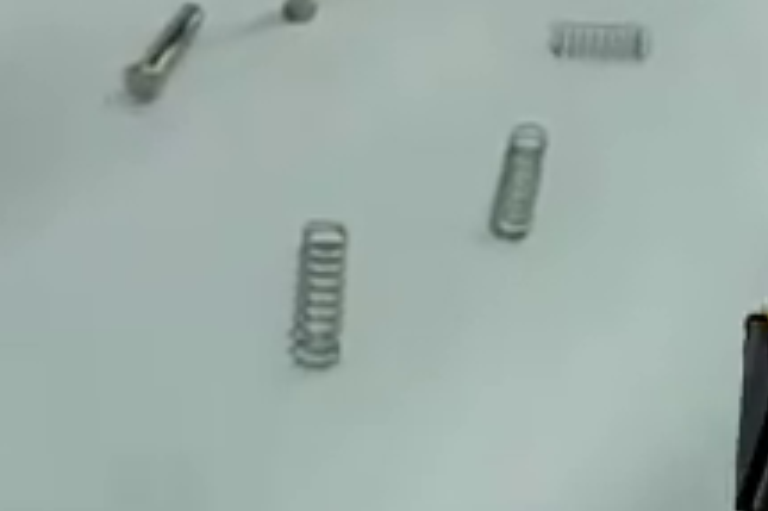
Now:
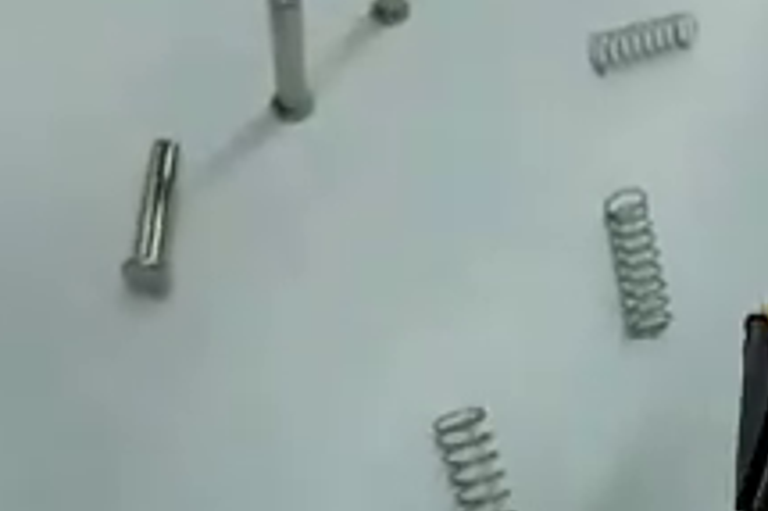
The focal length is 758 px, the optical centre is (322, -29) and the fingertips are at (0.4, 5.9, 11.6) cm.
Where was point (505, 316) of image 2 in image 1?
[399, 187]
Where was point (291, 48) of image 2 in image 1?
out of view
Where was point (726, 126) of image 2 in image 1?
[646, 117]
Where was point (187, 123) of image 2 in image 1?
[214, 1]
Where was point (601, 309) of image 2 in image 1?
[478, 207]
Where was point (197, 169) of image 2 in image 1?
[211, 33]
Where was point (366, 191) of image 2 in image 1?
[330, 78]
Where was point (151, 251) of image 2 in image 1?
[155, 66]
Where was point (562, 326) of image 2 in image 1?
[442, 209]
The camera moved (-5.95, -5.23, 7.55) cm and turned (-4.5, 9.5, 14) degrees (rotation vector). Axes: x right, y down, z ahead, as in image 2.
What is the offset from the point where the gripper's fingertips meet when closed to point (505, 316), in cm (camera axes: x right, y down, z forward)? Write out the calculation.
Match in image 1: (399, 187)
Lens distortion: too large to triangulate
Estimated depth ≈ 21.9 cm
Right of the camera ≈ 5.8 cm
Down from the camera ≈ 11.0 cm
Offset = (right, down, depth) - fingertips = (5.8, 11.0, 21.9) - (0.4, 5.9, 11.6) = (5.4, 5.1, 10.3) cm
Between the fingers? no
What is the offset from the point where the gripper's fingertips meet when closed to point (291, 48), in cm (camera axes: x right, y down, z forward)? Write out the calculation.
Match in image 1: out of view, so can't triangulate
Estimated depth ≈ 27.3 cm
Right of the camera = (x - centre x) × depth / focal length = (291 - 322) × 27.3 / 758 = -1.1 cm
Down from the camera = (y - centre y) × depth / focal length = (48 - (-29)) × 27.3 / 758 = 2.8 cm
Offset = (right, down, depth) - fingertips = (-1.1, 2.8, 27.3) - (0.4, 5.9, 11.6) = (-1.5, -3.1, 15.7) cm
Between the fingers? no
